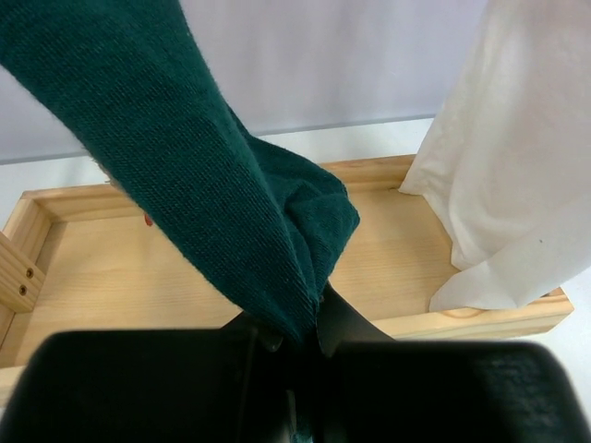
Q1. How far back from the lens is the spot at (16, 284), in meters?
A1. 0.364 m, roughly.

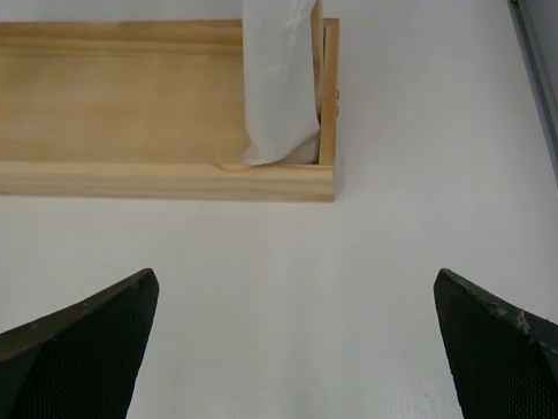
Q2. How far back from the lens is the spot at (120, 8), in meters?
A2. 0.695 m, roughly.

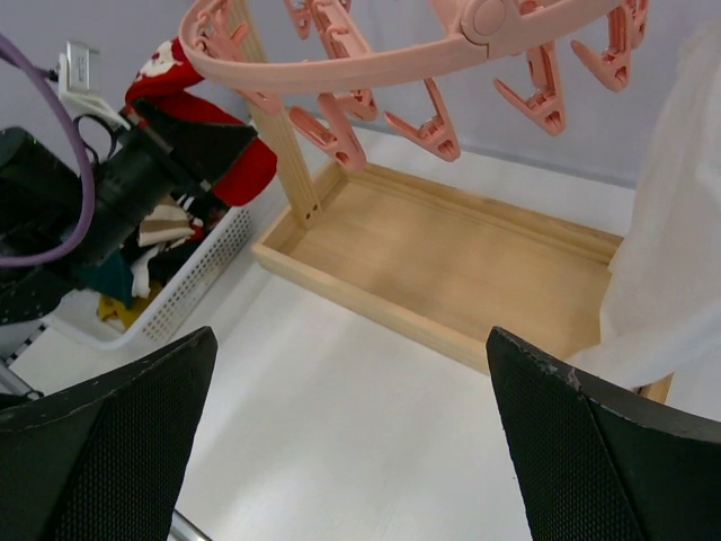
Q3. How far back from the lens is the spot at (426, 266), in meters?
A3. 0.659 m, roughly.

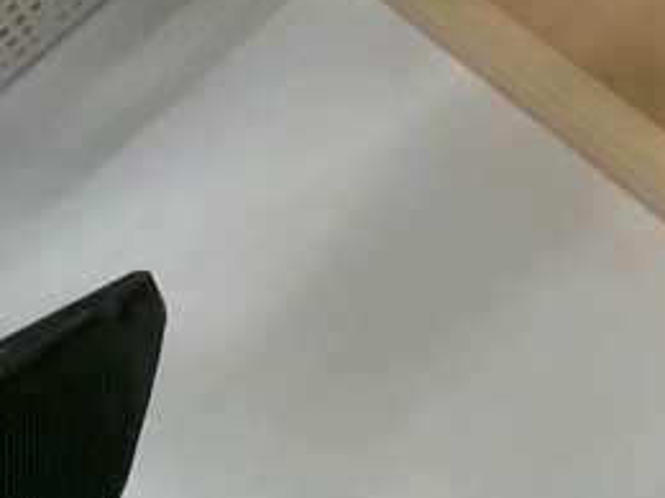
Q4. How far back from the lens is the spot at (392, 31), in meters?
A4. 0.559 m, roughly.

